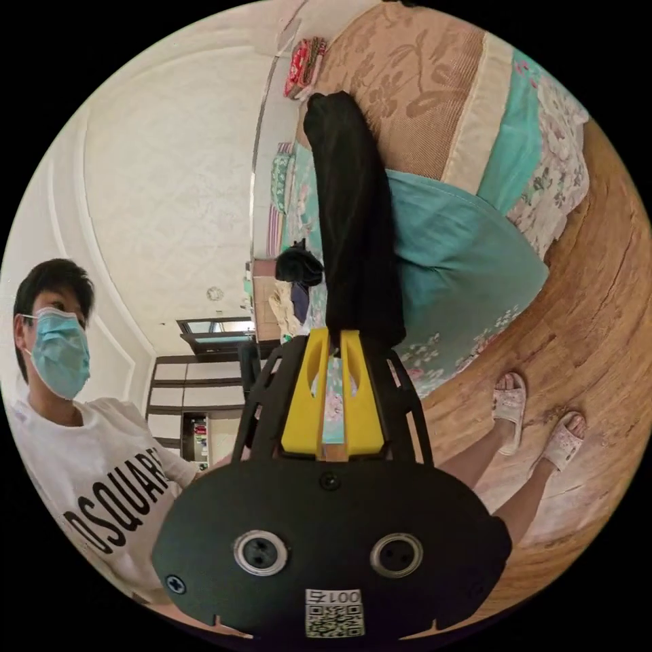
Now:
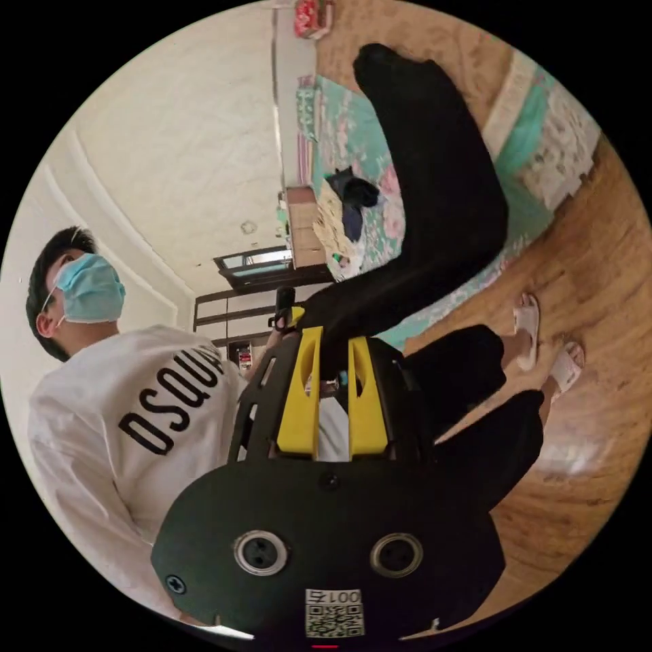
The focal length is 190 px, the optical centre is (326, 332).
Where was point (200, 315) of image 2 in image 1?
[158, 376]
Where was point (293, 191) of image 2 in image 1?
[260, 263]
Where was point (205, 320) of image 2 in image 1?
[163, 382]
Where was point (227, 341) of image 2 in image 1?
[182, 410]
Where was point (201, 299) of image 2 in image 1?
[161, 360]
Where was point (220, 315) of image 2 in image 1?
[178, 380]
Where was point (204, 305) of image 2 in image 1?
[164, 366]
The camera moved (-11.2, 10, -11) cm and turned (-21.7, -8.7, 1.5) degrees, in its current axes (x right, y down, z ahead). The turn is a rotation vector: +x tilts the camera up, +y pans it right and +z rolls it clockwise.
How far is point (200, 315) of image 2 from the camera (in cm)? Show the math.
Match in image 1: (158, 376)
Lens distortion: too large to triangulate
Depth by eye ≈ 299.8 cm
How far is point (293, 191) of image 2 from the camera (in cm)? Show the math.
Match in image 1: (260, 263)
Lens distortion: too large to triangulate
Depth by eye ≈ 162.2 cm
